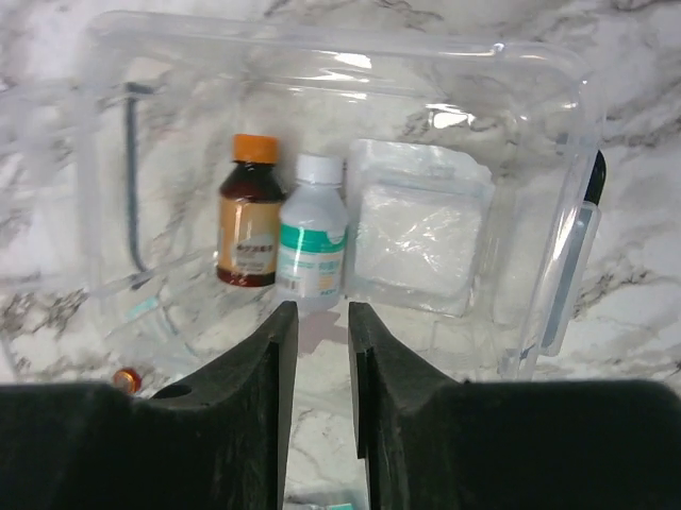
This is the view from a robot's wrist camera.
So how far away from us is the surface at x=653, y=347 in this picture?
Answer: 10.7 in
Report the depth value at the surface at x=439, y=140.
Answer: 10.6 in
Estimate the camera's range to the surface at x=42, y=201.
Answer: 14.2 in
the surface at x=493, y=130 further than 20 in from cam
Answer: no
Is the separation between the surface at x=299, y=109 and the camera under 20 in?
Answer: yes
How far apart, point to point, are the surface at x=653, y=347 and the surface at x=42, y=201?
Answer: 19.1 in
